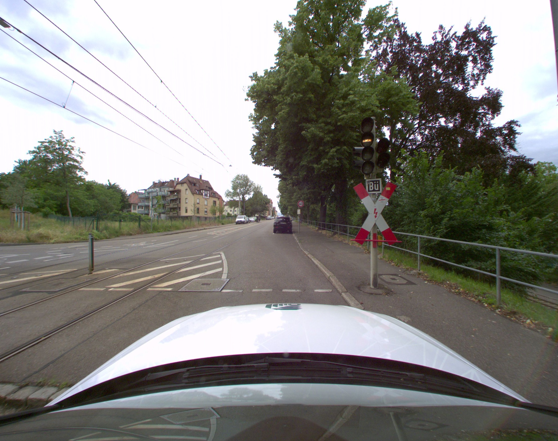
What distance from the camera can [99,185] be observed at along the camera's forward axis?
217ft

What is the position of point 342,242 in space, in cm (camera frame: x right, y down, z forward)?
(345, 117, 1176)

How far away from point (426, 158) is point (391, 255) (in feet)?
11.5

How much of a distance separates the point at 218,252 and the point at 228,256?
3.48 feet

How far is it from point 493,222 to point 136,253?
13130 millimetres

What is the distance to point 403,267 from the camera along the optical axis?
577 centimetres

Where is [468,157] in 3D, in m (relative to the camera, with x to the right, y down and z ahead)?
(11.37, -3.69, 12.88)

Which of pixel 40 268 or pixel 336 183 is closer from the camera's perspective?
pixel 40 268

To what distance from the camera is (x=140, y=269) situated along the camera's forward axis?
641 centimetres

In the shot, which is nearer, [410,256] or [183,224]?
[410,256]

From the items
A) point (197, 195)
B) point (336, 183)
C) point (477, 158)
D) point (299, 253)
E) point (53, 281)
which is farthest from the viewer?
point (197, 195)

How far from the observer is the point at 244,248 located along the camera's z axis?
10432mm

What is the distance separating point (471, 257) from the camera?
6506 millimetres

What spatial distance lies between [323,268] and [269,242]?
6.92 m

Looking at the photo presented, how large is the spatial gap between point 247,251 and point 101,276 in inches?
203

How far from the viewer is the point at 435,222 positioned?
271 inches

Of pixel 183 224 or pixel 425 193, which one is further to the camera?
pixel 183 224

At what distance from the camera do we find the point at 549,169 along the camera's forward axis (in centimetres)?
3509

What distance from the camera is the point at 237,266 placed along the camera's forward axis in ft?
22.3

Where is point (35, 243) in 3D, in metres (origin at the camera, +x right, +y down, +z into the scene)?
(-14.33, 1.35, 12.77)

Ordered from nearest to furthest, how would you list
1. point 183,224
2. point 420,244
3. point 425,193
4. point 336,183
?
point 420,244, point 425,193, point 336,183, point 183,224

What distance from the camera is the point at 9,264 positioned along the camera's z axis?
280 inches

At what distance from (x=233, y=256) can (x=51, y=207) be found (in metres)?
61.4
